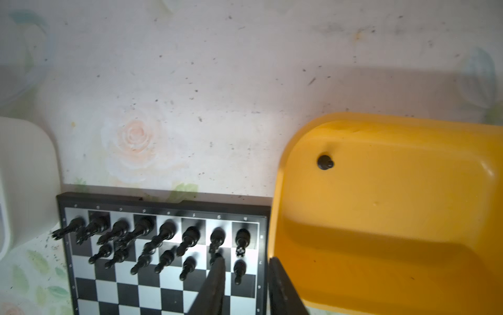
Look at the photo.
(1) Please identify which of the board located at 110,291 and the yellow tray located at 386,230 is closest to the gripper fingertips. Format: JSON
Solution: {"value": "yellow tray"}
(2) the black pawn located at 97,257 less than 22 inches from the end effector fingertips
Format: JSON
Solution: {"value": true}
